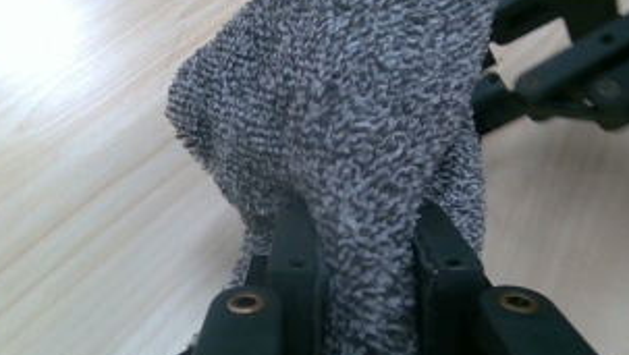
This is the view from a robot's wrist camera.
(1) Which is more close to camera, the spot at (337,302) or the spot at (162,142)?
Solution: The spot at (337,302)
(2) Estimate the distance from the camera to the spot at (366,150). Report lengths in centimetres. Roughly is fine. Say it as you would aloud.
Solution: Eight centimetres
(3) Could you work out the distance between the spot at (100,335) and the spot at (162,142) in centimetres? Roughly is fine. Say it as you would aloud.
Solution: Nine centimetres
